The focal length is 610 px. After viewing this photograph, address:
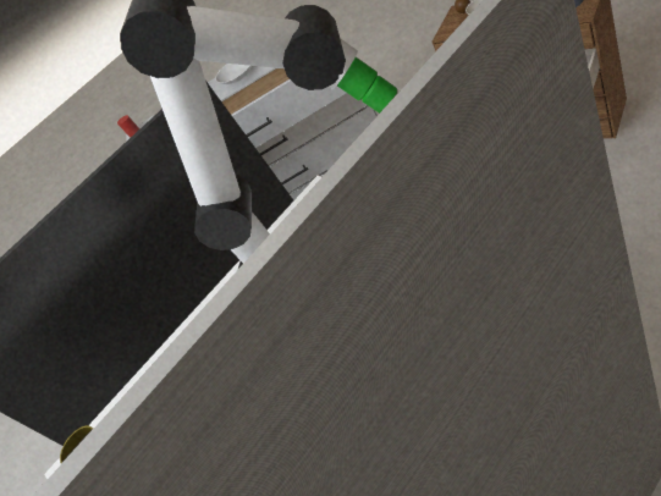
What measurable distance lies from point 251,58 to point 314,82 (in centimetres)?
11.7

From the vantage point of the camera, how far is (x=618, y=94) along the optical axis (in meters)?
2.092

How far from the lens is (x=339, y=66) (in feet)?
3.352

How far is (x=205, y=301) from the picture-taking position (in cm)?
135.6

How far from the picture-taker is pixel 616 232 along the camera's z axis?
2.744 ft

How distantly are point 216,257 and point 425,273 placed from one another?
3.835 feet

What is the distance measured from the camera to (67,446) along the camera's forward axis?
1.120 metres

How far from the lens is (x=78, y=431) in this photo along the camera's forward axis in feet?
3.697

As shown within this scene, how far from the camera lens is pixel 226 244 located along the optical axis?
1187 millimetres

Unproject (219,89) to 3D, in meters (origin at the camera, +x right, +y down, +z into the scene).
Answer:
(-0.373, -0.533, 2.053)

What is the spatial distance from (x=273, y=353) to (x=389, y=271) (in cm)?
13.0

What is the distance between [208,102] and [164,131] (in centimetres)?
49.4

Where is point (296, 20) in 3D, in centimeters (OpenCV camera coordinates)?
(-5.8, -38.8, 102.7)

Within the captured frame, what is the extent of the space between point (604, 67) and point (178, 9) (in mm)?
1522

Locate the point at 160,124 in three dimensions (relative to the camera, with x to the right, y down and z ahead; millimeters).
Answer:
(-402, -296, 1461)

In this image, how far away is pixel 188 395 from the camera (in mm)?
438

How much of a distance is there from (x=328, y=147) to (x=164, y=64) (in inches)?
51.05

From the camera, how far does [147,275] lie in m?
1.558
